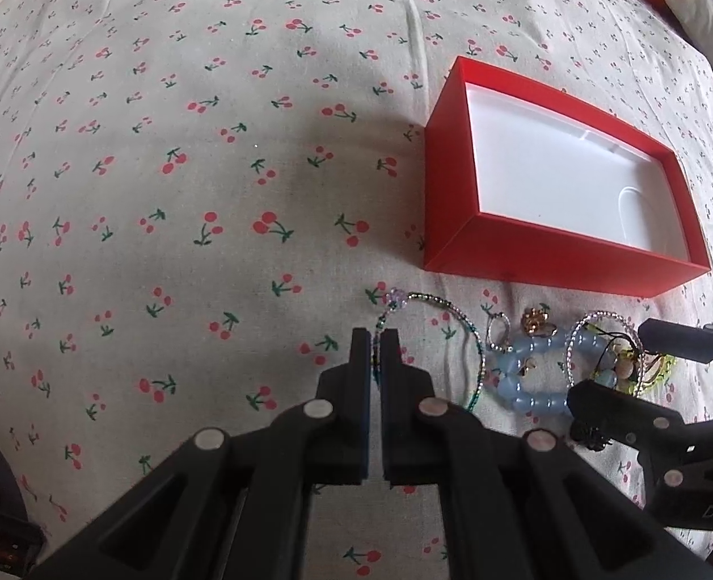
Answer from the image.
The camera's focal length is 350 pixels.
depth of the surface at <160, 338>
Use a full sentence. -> From the viewpoint of this photo, the surface at <160, 338> is 0.132 metres away.
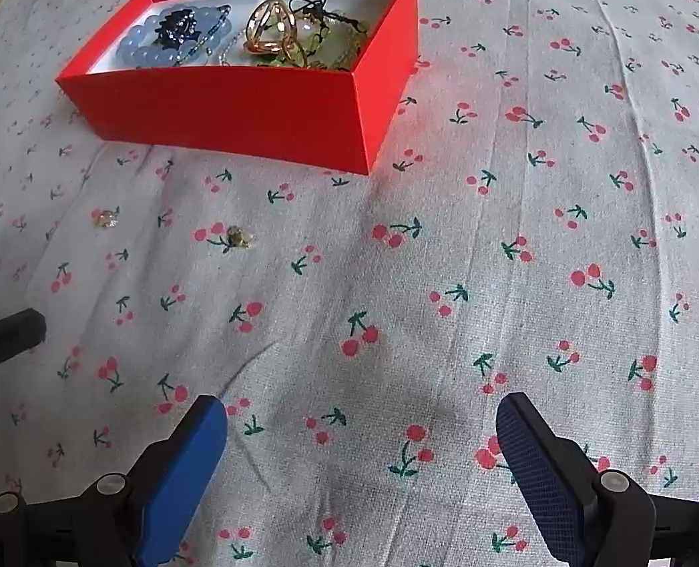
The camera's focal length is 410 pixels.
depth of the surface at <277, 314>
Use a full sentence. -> From the viewpoint of this photo, the surface at <277, 314> is 0.153 metres away.
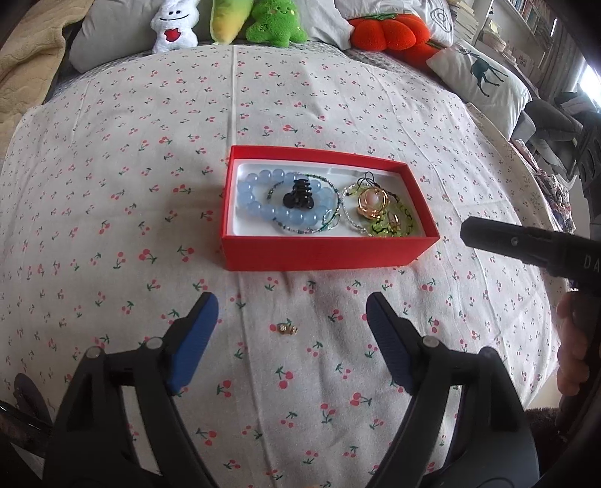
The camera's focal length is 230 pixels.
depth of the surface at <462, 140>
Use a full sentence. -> From the viewpoint of this photo, the surface at <462, 140> is 0.382 metres away.
